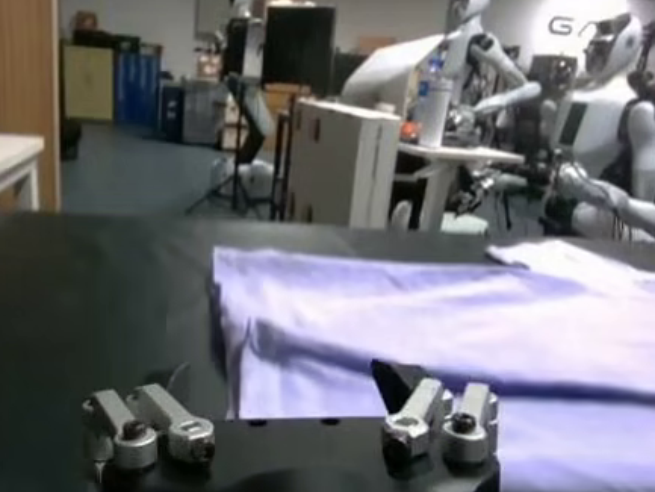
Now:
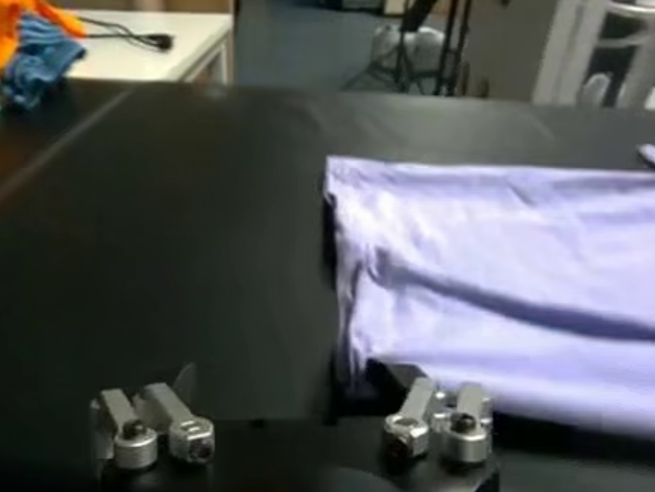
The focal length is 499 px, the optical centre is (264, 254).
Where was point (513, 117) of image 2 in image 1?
[320, 242]
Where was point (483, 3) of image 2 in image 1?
[299, 140]
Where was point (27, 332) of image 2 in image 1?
out of view
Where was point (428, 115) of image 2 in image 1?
[233, 242]
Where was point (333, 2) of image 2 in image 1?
[175, 136]
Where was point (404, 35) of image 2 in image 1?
[238, 166]
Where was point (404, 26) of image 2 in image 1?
[238, 159]
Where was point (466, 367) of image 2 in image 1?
out of view
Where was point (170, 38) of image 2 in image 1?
out of view
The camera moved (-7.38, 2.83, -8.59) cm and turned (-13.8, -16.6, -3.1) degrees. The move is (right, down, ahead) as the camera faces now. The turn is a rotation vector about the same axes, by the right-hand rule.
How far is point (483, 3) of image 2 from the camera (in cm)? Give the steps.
In image 1: (299, 140)
Lens distortion: small
Without the rotation = (299, 140) rotated by (13.8, 16.6, 3.1) degrees = (474, -4)
Shift in x = 474 - 483 = -9 px, too small to triangulate
Depth ~ 167.2 cm
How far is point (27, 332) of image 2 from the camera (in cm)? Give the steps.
In image 1: out of view, so can't triangulate
Depth ~ 30.1 cm
